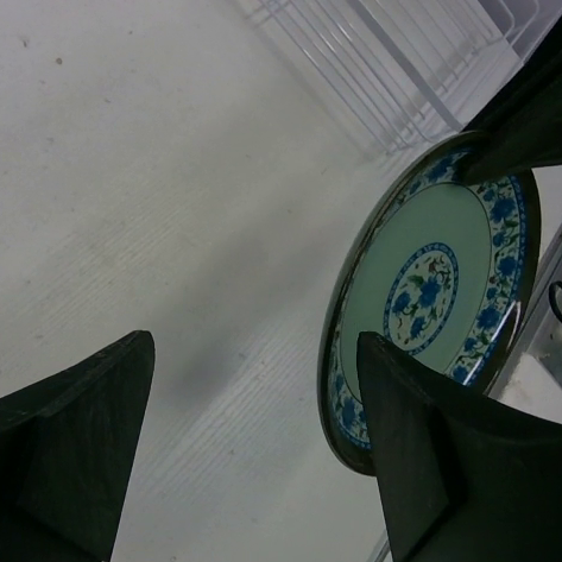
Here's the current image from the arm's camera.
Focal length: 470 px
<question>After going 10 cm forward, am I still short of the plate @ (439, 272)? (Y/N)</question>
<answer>N</answer>
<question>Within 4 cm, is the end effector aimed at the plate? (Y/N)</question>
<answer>N</answer>
